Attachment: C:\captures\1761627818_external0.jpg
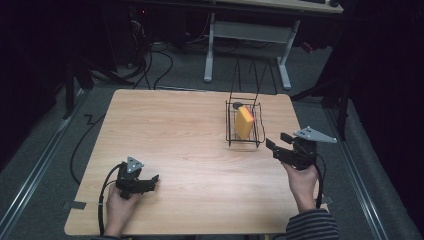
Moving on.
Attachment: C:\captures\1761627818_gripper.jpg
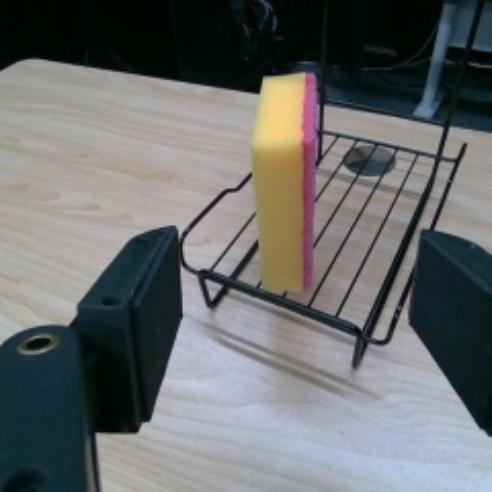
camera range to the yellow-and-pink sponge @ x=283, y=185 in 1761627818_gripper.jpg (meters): 0.217
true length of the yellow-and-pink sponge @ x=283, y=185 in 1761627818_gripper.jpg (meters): 0.124
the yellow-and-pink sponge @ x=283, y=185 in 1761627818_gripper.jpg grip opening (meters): 0.030
